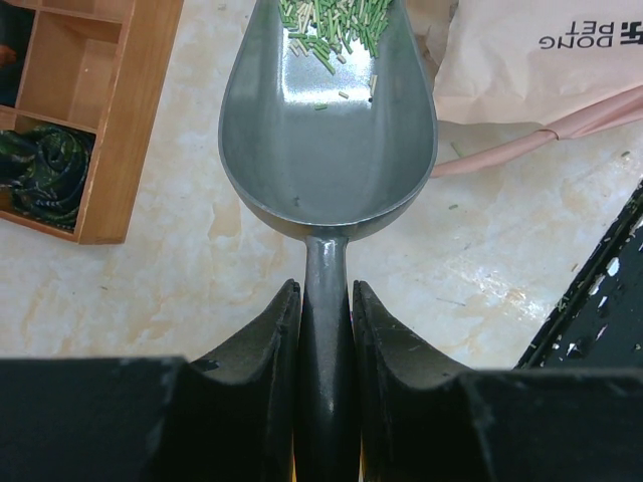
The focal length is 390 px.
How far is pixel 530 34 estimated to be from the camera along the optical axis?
193 millimetres

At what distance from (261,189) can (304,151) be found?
3.1 centimetres

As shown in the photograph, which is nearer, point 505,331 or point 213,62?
point 505,331

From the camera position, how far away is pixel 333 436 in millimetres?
105

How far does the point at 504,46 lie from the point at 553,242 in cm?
13.7

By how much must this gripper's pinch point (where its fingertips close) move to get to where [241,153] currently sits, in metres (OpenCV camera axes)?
(-0.034, -0.054, 0.004)

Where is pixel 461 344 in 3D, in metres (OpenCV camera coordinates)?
(0.096, 0.074, 0.279)

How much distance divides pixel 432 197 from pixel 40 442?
0.277m

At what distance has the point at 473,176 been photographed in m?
0.277

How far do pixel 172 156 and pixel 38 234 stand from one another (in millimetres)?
161

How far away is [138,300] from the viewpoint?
1.127 feet

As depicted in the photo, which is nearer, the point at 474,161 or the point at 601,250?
the point at 474,161

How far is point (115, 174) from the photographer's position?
314mm

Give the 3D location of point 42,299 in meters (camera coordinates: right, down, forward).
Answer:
(-0.270, 0.055, 0.369)

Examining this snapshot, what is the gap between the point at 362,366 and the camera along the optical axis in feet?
0.348

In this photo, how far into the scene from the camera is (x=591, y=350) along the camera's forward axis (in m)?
0.258

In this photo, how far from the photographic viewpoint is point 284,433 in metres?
0.093

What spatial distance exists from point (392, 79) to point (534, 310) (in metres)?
0.190

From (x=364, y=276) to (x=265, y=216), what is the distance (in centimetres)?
17.3

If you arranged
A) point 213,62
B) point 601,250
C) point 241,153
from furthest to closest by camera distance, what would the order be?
point 213,62, point 601,250, point 241,153

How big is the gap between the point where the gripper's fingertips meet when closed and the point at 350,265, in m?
0.150

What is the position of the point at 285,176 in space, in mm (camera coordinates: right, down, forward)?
(-18, -28, 171)

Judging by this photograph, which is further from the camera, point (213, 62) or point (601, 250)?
point (213, 62)

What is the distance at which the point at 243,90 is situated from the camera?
16.2 cm

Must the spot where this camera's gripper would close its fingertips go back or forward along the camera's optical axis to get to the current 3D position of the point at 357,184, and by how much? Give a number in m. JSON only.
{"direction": "forward", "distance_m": 0.020}

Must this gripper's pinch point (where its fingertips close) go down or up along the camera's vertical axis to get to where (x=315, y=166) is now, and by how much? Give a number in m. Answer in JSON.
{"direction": "up", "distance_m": 0.052}

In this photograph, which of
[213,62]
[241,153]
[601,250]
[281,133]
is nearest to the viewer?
[241,153]
